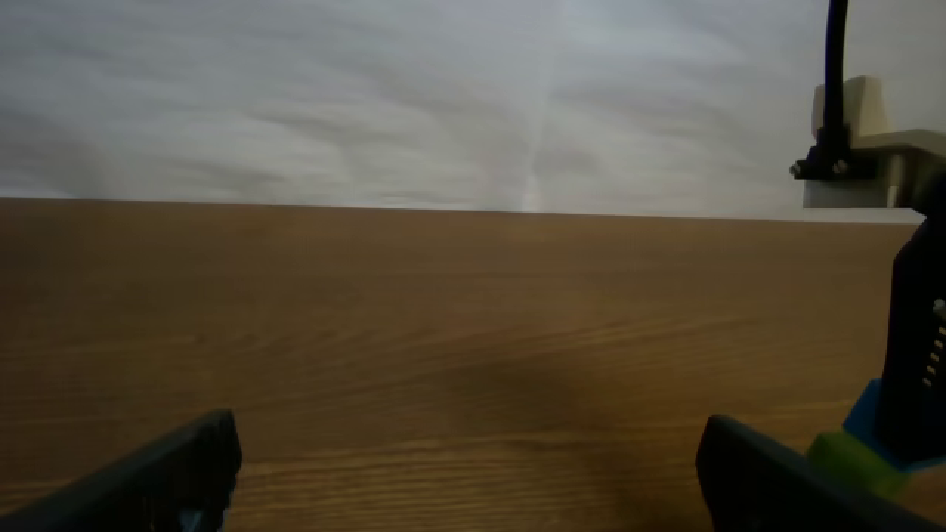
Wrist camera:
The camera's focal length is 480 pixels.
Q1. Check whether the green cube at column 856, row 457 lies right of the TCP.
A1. yes

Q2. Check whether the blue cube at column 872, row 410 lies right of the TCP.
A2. yes

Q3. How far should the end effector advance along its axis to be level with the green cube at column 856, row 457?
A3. That'd be 86 millimetres.

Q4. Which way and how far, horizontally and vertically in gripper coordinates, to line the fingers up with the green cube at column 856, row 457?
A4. Move 164 millimetres to the right and 90 millimetres down.

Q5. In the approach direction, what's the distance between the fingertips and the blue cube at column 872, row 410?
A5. 90 millimetres from the fingertips.

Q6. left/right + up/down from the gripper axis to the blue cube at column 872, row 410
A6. The sideways and vertical offset from the gripper's axis to the blue cube at column 872, row 410 is 165 millimetres to the right and 66 millimetres down.

